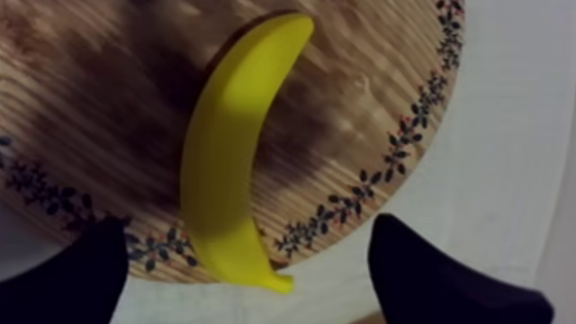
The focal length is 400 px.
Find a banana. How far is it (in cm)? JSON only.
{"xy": [231, 168], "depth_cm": 17.1}
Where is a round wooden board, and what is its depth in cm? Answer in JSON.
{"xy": [63, 61], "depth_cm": 16.5}
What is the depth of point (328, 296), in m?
0.258
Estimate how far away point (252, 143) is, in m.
0.173
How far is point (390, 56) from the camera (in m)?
0.221
